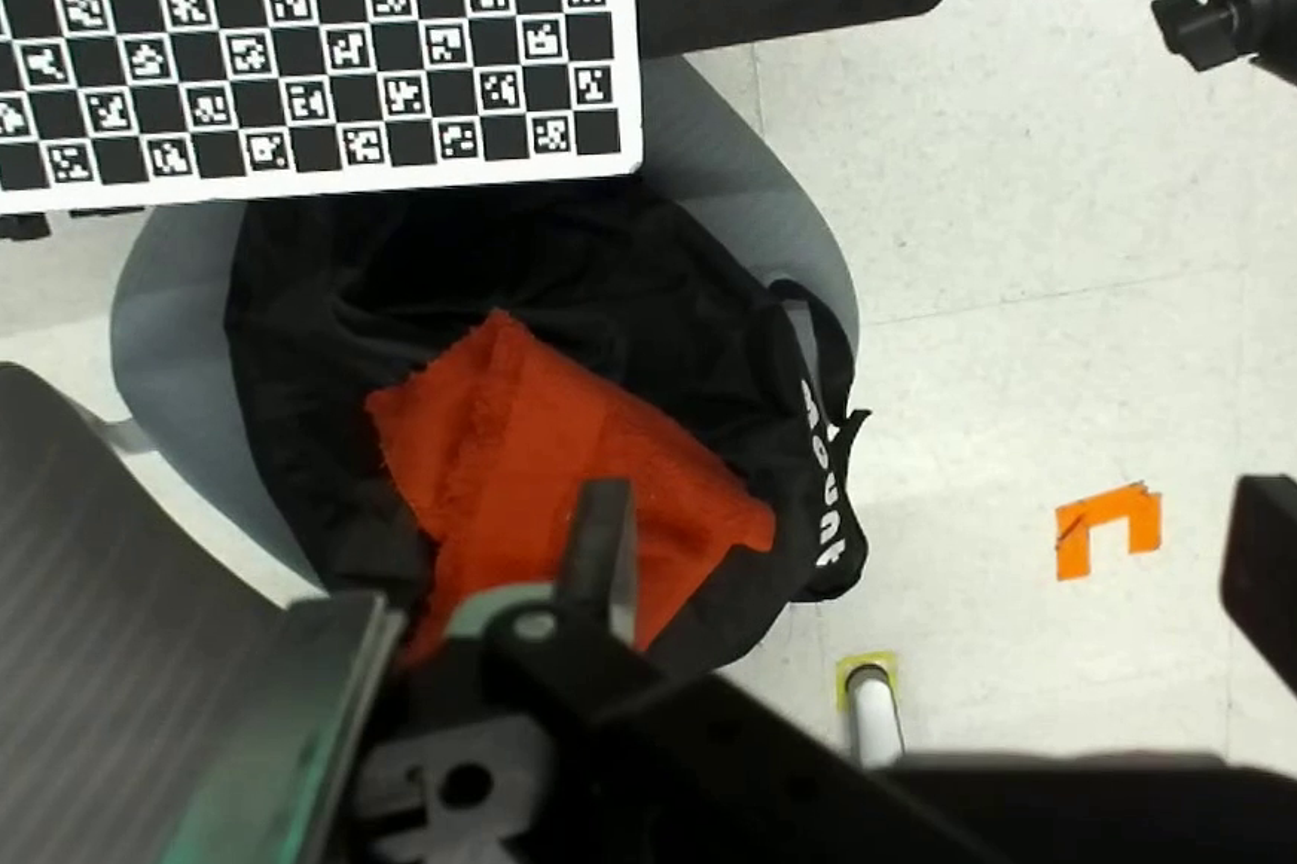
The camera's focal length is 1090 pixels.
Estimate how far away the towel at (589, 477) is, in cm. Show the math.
Physical size ~ 18.2 cm
Edges: (409, 505), (716, 458)
Apparent size = sqrt((716 - 409)**2 + (505 - 458)**2) = 311 px
Distance from the camera = focal length * physical size / apparent size = 1090 * 18.2 / 311 = 63.8 cm
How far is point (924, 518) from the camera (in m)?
1.531
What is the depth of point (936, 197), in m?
1.368
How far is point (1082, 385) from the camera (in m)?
1.487
